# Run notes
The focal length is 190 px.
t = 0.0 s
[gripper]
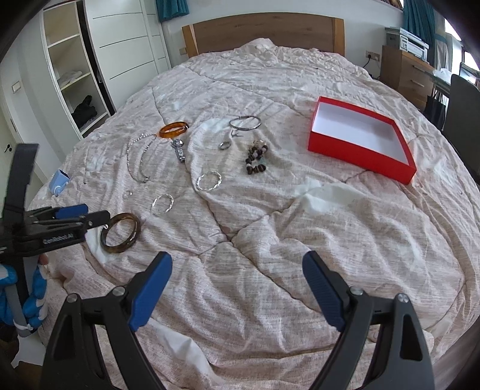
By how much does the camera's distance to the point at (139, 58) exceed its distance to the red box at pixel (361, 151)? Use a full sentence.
The range offset of the point at (139, 58) beyond the red box at pixel (361, 151) is 83.8 cm.
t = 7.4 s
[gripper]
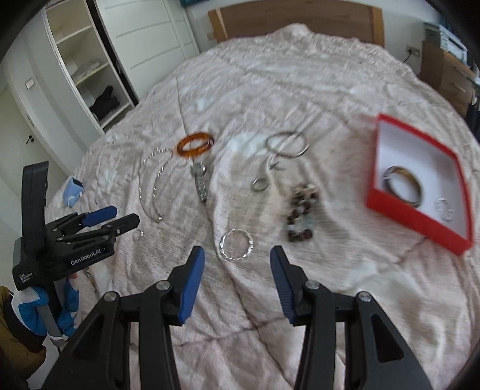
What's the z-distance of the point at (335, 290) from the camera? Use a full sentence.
Relative to the camera, the point at (335, 290) sits at a depth of 14.6 cm.
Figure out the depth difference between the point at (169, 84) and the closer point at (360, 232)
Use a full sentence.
The depth gap between the point at (360, 232) and the farther point at (169, 84) is 59.1 cm.
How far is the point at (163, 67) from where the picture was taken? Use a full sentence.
In camera coordinates, the point at (163, 67) has a depth of 111.3 cm.
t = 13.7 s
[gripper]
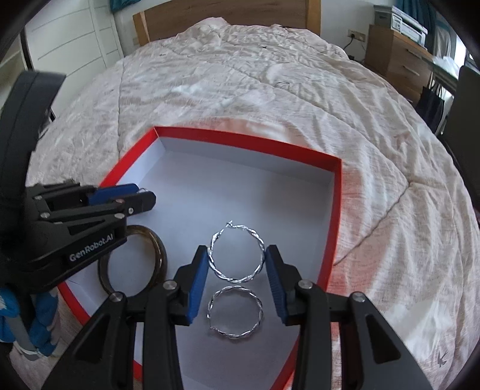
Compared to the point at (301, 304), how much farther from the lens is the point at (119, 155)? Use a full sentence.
The difference in camera distance, the point at (119, 155) minus the point at (301, 304), is 14.0 cm.
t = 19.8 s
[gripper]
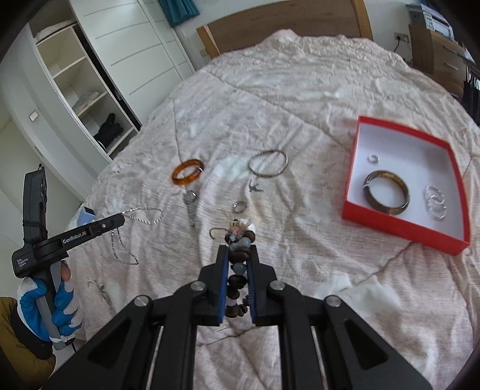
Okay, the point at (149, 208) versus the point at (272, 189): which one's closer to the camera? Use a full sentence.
Of the point at (149, 208) and the point at (272, 189), nearest the camera position is the point at (272, 189).
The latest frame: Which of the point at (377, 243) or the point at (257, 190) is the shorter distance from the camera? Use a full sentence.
For the point at (377, 243) versus the point at (257, 190), closer to the camera is the point at (377, 243).
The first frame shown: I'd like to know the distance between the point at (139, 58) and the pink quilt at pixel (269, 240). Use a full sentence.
A string stretched from the point at (139, 58) to the pink quilt at pixel (269, 240) would measure 180.5 cm.
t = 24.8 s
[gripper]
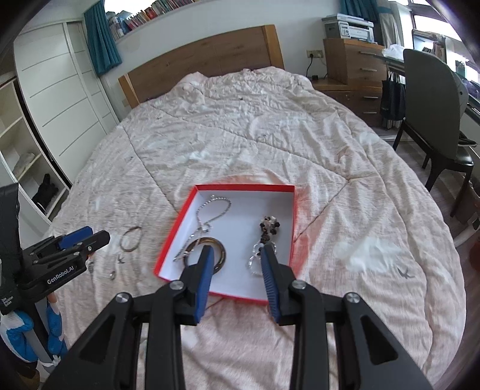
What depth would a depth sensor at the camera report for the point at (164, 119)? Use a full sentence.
From where the picture was taken, the point at (164, 119) is about 94.6 cm away.
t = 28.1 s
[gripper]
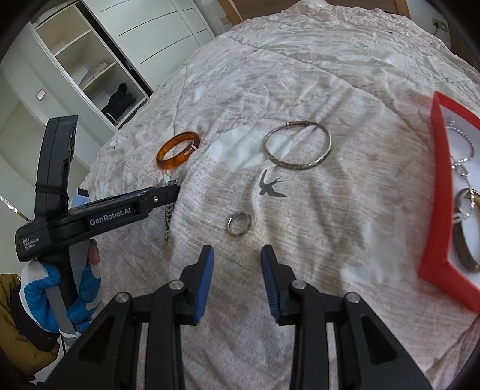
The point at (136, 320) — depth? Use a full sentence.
The distance from the camera to the point at (136, 320) is 6.0 cm.
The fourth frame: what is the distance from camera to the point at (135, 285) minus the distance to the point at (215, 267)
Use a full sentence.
From the viewpoint, the point at (135, 285) is farther than the point at (215, 267) by approximately 17.6 cm.
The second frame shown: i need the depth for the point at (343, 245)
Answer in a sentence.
The camera's distance to the point at (343, 245) comes out to 16.8 cm.
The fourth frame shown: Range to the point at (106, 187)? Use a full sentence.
Judging by eye, the point at (106, 187) is 51.8 cm from the camera.
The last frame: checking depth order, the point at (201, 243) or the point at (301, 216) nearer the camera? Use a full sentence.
Weighing the point at (201, 243) against the point at (301, 216) for camera distance, the nearer is the point at (301, 216).
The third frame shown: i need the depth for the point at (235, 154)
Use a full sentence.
Relative to the camera, the point at (235, 154) sits at a depth of 17.6 cm.
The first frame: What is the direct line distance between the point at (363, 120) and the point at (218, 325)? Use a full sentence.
A string stretched from the point at (363, 120) to the point at (218, 325) would measure 49.8 cm.
